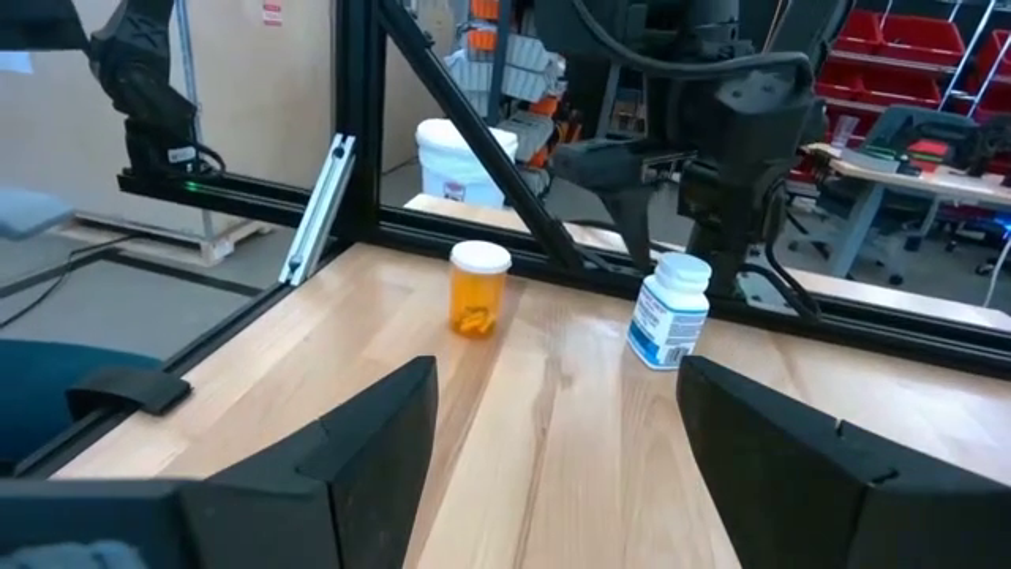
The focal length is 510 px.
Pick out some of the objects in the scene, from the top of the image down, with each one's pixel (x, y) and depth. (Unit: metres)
1. red storage bin: [909, 38]; 3.538 m
2. red storage bin: [882, 87]; 3.659 m
3. white plastic bucket: [451, 169]; 2.111 m
4. white desk: [943, 185]; 1.903 m
5. teal office chair: [24, 214]; 0.513 m
6. orange pill bottle: [479, 269]; 0.376 m
7. white desk: [556, 448]; 0.310 m

